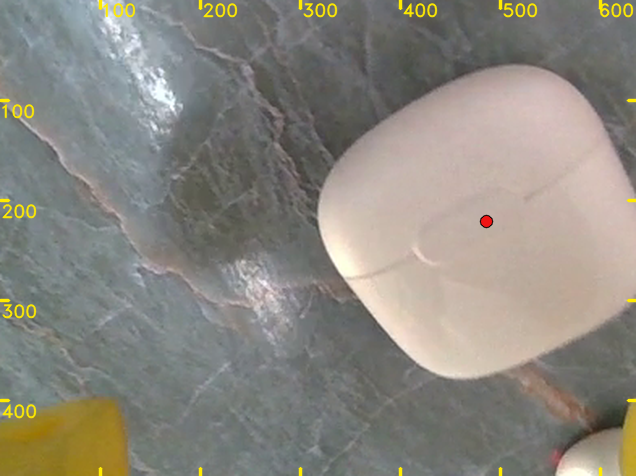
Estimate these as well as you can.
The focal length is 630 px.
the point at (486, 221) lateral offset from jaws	right by 0.016 m
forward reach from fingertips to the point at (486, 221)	0.008 m
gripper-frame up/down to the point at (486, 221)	up by 0.030 m
